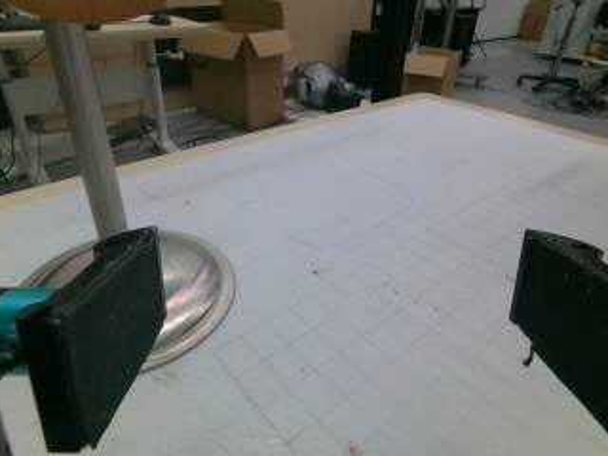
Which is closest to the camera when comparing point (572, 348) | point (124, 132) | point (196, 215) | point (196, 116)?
point (572, 348)

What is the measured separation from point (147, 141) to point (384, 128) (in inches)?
73.41

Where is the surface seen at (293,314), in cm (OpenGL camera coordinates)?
(-0.7, -5.7, -27.3)

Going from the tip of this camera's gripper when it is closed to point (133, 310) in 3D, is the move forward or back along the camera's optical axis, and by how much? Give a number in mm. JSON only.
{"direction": "back", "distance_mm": 34}

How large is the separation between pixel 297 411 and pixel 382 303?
0.102 metres

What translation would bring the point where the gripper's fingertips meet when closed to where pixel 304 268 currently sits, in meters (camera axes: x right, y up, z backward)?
(-0.007, -0.024, -0.200)

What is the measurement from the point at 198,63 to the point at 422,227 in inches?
94.17

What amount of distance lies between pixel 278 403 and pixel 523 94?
3805mm

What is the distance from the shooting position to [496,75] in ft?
12.810

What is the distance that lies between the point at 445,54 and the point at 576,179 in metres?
2.573

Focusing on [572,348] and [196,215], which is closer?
[572,348]

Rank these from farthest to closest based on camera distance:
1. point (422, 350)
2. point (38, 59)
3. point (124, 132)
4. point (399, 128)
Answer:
point (124, 132) → point (38, 59) → point (399, 128) → point (422, 350)

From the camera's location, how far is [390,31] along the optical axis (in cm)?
142.5

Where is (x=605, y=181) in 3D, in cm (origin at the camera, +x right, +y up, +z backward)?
(33.8, 5.2, -46.6)

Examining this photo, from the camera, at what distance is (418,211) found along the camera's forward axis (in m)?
0.393

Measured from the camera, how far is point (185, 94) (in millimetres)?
2626

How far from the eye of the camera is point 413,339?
0.258 meters

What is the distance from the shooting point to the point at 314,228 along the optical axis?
14.23 inches

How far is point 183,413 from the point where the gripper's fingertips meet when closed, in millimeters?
148

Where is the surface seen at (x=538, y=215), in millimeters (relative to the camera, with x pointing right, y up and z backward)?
(223, 12, -394)

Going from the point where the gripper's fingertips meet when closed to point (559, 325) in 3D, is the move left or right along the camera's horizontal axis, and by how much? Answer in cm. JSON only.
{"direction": "right", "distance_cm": 4.2}

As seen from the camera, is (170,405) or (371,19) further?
(371,19)

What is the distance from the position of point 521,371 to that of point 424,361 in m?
0.056

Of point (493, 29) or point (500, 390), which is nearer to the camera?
point (500, 390)

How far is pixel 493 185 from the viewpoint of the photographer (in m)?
0.446

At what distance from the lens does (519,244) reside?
351 millimetres

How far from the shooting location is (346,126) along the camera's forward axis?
1.948ft
